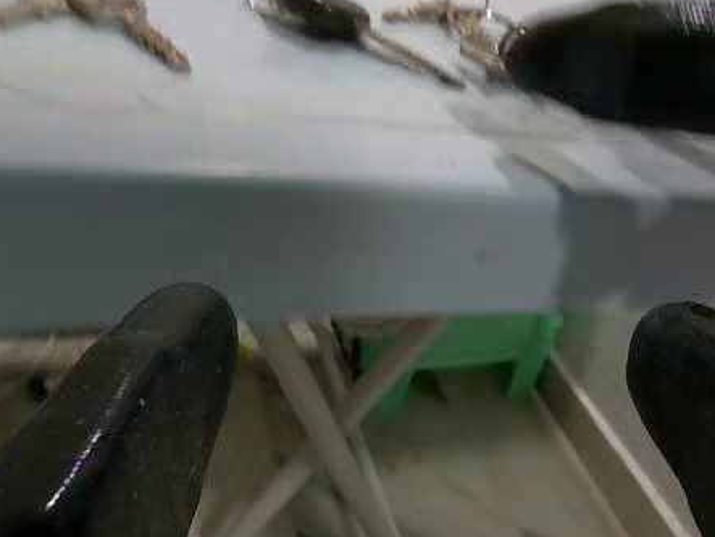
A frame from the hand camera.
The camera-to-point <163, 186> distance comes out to 5 inches.
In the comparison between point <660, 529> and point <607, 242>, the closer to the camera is point <607, 242>.
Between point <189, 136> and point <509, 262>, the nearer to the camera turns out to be point <189, 136>.
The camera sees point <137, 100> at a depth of 6 inches.
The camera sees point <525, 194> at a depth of 7 inches.
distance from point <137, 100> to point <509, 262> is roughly 4 inches
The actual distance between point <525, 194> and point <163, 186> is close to 3 inches.
